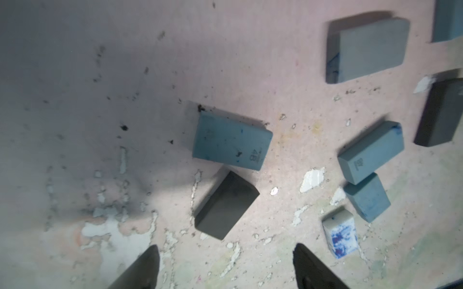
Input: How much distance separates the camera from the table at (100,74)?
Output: 7.5cm.
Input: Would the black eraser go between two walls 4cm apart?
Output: Yes.
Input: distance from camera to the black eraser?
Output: 10.6cm.
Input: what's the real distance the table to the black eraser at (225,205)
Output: 9.3cm.
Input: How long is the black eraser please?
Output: 4.4cm.
